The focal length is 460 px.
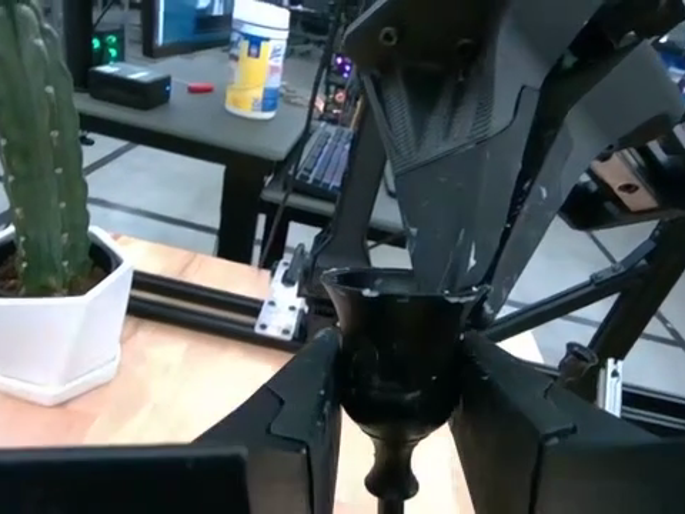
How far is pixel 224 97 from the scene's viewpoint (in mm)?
1035

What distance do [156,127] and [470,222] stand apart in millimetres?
855

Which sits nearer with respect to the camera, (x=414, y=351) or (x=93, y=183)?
(x=414, y=351)

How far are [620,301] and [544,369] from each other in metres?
0.172

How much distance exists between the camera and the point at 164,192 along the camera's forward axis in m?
2.832

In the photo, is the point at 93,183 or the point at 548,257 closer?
the point at 93,183

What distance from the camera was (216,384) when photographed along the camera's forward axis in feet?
1.758

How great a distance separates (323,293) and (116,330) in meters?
0.241

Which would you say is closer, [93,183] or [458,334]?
[458,334]

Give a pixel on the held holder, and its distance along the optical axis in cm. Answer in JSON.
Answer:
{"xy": [400, 350], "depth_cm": 8.4}

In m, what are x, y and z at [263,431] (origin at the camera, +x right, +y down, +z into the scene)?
(-0.010, 0.023, 0.060)

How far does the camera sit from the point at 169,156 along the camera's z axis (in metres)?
3.309

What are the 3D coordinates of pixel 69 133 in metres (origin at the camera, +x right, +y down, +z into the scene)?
(-0.228, -0.103, 0.383)

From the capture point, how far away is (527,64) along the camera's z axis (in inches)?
3.88

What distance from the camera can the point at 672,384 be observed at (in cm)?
223.4

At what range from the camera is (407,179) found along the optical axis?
0.110 m

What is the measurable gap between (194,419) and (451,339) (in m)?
0.467

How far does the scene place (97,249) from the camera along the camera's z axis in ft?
1.577
